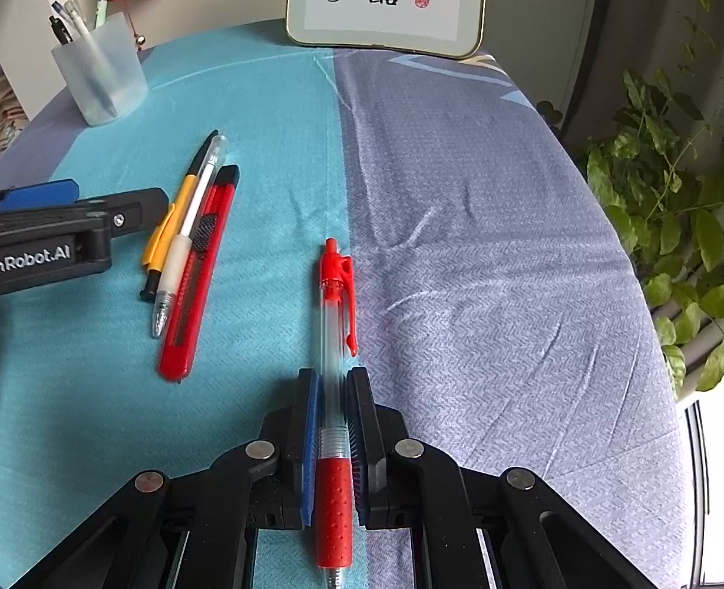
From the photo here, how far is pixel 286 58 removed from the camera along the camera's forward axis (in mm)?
283

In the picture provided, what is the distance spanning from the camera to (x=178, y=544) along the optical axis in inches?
2.21

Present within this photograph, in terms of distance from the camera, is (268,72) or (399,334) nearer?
(399,334)

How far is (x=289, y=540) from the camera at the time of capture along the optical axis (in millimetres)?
100

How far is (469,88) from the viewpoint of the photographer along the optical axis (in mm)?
249

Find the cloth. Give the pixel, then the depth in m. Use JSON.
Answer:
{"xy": [275, 119], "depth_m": 0.225}

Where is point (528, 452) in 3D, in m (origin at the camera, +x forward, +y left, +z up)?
(0.114, -0.062, -0.057)

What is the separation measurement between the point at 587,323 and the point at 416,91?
203 mm

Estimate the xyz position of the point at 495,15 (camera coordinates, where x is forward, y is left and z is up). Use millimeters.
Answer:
(524, -278, 544)

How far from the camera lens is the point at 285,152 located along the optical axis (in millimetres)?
204

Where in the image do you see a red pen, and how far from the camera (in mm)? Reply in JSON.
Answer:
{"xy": [334, 496], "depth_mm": 91}

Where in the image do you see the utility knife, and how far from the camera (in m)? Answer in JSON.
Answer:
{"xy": [199, 284], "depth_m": 0.149}

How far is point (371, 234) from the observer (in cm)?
16.6

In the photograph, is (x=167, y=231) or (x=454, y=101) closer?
(x=167, y=231)

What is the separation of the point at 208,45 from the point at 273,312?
39.4 centimetres

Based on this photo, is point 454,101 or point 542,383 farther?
point 454,101

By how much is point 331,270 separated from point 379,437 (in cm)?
8.2

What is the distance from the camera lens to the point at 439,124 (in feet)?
0.714

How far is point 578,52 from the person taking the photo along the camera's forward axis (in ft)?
1.854

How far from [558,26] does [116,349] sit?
874mm
